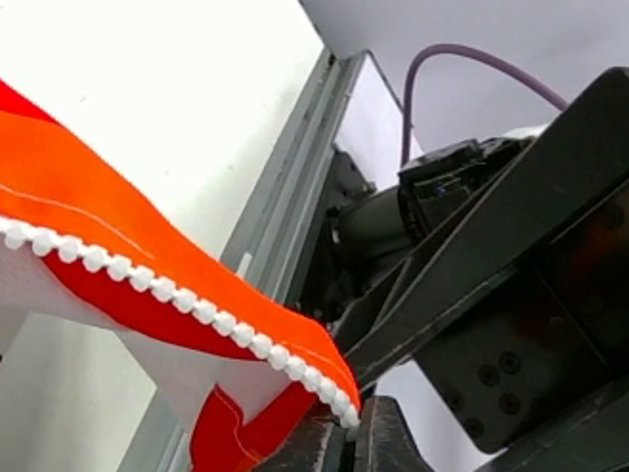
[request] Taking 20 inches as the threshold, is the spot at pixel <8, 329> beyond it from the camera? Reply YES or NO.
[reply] NO
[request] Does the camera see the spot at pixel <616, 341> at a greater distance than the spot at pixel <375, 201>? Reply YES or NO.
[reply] NO
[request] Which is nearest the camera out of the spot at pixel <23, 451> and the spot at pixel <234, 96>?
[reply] The spot at pixel <23, 451>
